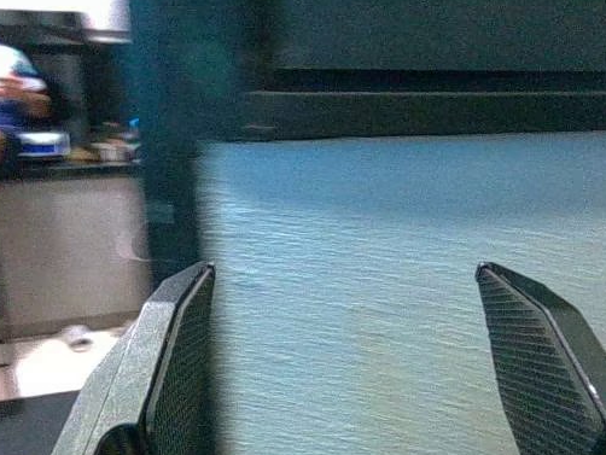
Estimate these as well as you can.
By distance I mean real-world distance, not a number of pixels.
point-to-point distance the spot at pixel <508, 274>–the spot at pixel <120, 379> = 3.0 inches
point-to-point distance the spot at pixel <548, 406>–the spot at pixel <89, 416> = 2.8 inches
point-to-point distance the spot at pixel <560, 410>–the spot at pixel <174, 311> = 2.5 inches
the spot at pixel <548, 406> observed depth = 3.2 inches
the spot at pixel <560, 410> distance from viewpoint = 3.1 inches
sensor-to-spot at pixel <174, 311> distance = 3.3 inches
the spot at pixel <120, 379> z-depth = 2.9 inches
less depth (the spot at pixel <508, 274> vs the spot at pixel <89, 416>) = the spot at pixel <89, 416>
